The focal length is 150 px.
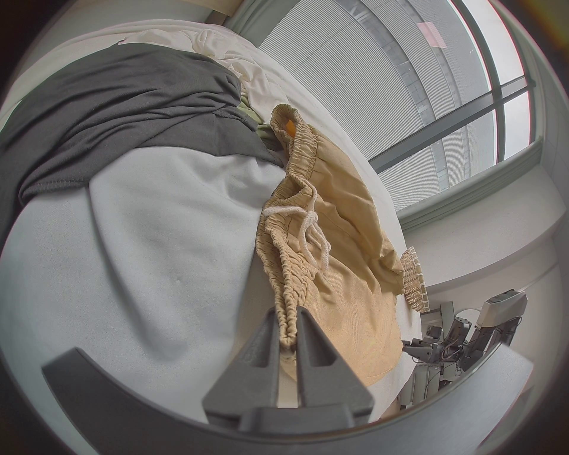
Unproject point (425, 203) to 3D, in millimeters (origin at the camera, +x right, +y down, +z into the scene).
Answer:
(1566, -269, 1322)

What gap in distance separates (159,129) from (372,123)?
56.54 inches

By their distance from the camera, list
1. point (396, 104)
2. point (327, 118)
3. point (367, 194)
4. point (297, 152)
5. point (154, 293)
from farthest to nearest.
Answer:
point (396, 104) → point (327, 118) → point (367, 194) → point (297, 152) → point (154, 293)

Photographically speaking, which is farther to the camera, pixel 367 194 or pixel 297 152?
pixel 367 194

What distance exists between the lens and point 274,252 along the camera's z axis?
4.70 inches

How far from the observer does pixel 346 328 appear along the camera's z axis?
6.65 inches

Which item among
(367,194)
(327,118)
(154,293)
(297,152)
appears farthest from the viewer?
(327,118)

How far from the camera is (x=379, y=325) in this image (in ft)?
0.79

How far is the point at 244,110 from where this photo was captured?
0.591 feet

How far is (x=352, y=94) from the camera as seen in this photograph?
32.63 inches

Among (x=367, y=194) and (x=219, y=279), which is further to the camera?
(x=367, y=194)

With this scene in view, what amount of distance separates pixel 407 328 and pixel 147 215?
2.400ft

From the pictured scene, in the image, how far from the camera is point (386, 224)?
1.937 feet

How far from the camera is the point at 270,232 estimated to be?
0.12 metres

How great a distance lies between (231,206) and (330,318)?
0.16 meters

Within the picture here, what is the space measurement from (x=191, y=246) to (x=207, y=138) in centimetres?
8.6

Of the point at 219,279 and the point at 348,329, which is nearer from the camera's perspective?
the point at 219,279

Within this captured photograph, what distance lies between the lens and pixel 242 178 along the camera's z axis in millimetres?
129

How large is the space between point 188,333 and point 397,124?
1607mm

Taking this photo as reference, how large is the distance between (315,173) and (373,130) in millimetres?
1337

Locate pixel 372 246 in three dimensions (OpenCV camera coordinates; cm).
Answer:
(13.8, 3.0, 21.9)

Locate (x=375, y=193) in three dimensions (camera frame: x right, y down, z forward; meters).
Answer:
(0.438, -0.165, 0.666)

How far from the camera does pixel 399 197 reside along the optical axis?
1.42 m
